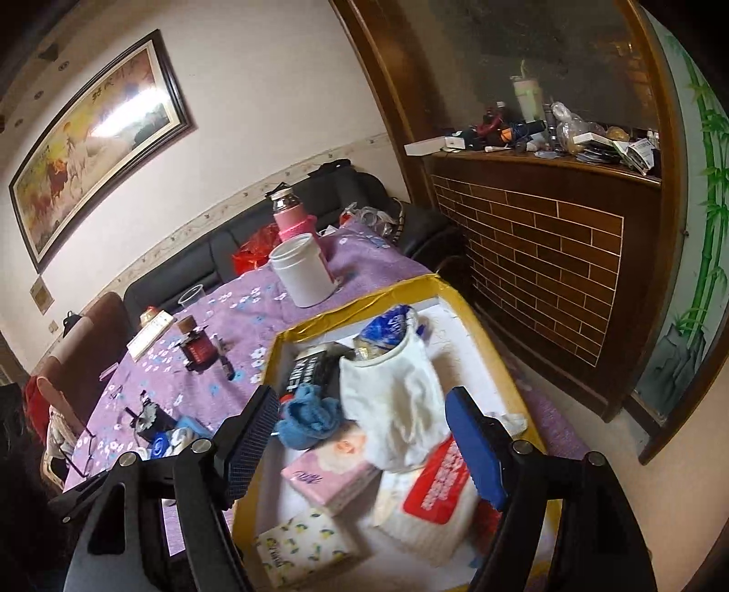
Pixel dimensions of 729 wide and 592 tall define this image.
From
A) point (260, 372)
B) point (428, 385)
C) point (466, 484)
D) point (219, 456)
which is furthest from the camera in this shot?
point (260, 372)

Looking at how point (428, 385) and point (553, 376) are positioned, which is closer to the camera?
point (428, 385)

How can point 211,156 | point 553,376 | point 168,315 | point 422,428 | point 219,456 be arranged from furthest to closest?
1. point 211,156
2. point 553,376
3. point 168,315
4. point 422,428
5. point 219,456

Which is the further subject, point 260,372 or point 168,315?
point 168,315

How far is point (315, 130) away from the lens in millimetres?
1489

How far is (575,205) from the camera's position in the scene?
0.518 metres

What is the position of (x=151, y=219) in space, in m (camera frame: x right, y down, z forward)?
(-1.392, -0.635, 1.421)

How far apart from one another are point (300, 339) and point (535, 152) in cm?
80.3

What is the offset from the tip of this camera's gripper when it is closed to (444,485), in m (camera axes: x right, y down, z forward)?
(0.051, 0.069, 0.015)

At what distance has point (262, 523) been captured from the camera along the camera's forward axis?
0.617ft

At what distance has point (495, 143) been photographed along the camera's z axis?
742mm

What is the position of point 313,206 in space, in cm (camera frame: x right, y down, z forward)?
(-26.4, -61.5, 150.8)

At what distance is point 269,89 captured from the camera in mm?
1272

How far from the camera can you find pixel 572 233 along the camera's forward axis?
0.572 meters

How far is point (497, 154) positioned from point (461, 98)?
0.547 m

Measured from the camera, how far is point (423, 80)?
1.025 m

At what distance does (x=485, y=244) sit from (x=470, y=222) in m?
0.113

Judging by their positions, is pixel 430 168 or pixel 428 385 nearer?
pixel 428 385

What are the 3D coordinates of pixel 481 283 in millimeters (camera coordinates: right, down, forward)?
(553, -138, 1178)

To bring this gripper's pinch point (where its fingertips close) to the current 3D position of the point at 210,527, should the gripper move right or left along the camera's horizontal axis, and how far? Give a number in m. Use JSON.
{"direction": "left", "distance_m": 0.035}

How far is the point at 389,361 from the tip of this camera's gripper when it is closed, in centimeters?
12.6

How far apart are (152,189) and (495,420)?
2.067 m

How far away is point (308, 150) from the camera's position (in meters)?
1.540

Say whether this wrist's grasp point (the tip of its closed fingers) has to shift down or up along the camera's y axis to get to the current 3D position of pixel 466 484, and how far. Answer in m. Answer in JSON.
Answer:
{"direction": "down", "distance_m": 0.062}

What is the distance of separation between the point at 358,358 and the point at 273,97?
71.77 inches

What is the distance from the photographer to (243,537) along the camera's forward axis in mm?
161

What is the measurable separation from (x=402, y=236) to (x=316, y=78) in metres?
1.253
